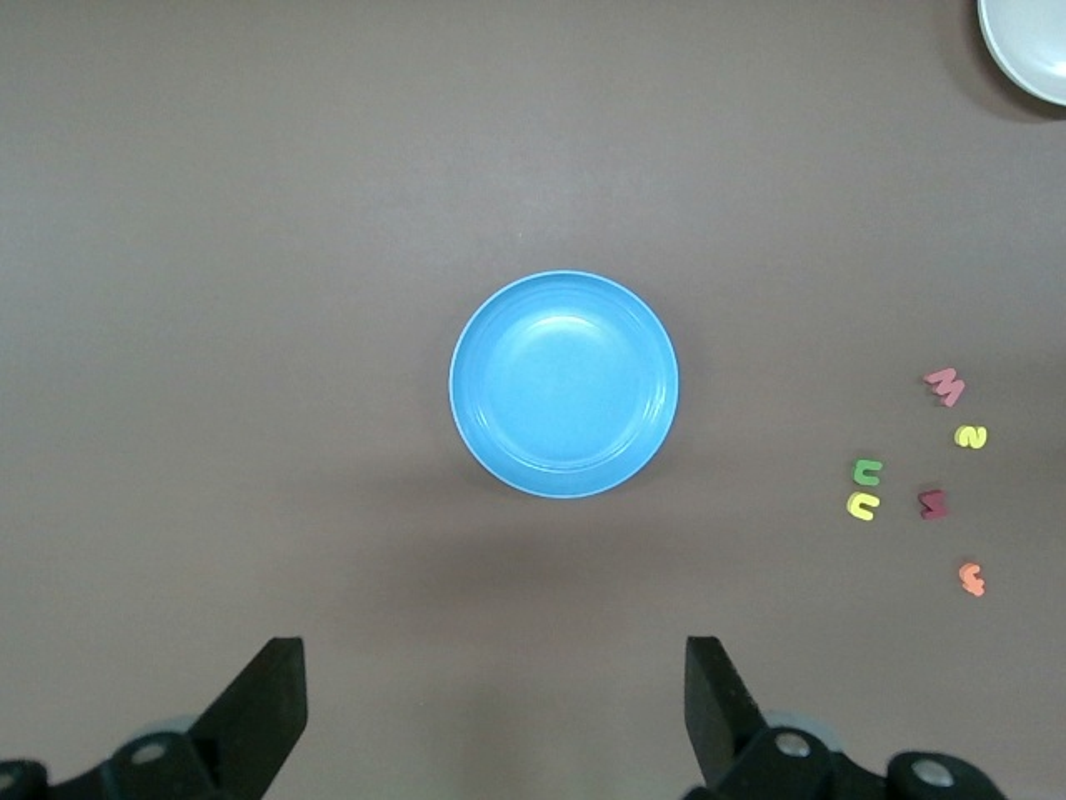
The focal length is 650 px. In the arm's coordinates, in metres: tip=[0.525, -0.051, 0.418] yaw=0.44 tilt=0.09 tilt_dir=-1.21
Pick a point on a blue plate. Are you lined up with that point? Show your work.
Blue plate: at (563, 365)
Where the gripper would land: (530, 396)
Error right in the image ≈ 0.030 m
Error up in the image ≈ 0.027 m
Image right, in the arm's axes = (cos(yaw), sin(yaw)) = (cos(0.44), sin(0.44)) = (0.905, 0.426)
Image up, in the arm's axes = (-sin(yaw), cos(yaw)) = (-0.426, 0.905)
Move = error right × image right + error up × image up = 0.030 × (0.905, 0.426) + 0.027 × (-0.426, 0.905) = (0.016, 0.037) m
New position = tip + move = (0.525, -0.051) + (0.016, 0.037) = (0.541, -0.014) m
Length of the move = √(0.016² + 0.037²) = 0.040 m
Lined up (within 0.02 m)? 0.040 ≥ 0.02, so no
